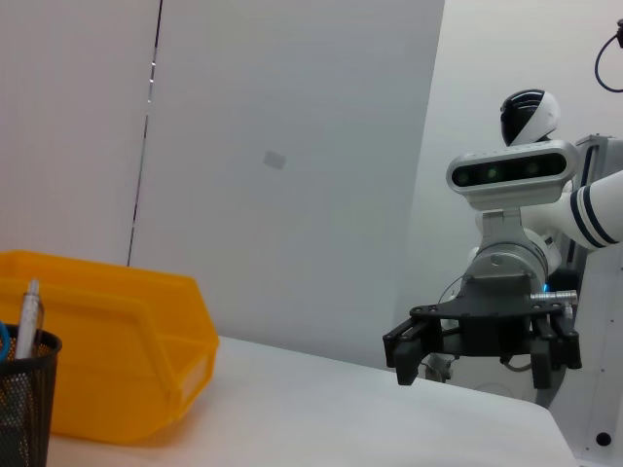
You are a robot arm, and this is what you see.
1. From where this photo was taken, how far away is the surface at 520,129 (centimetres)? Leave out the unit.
204.6
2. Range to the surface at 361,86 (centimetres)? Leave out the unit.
83.5
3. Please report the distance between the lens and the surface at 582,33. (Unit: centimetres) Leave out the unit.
244.2
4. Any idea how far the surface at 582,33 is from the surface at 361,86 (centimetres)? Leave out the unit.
201.8
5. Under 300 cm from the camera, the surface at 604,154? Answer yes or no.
yes
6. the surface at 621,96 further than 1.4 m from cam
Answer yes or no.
yes
